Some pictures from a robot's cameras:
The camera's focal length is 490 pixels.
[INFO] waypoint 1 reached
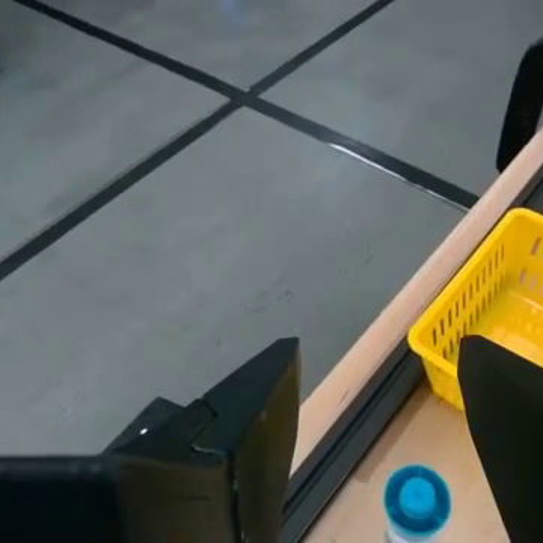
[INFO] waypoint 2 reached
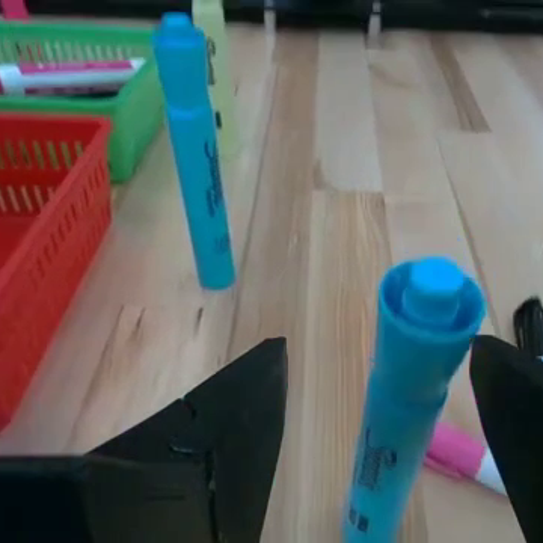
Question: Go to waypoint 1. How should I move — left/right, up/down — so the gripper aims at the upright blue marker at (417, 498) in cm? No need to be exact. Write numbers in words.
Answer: right one centimetre; down four centimetres

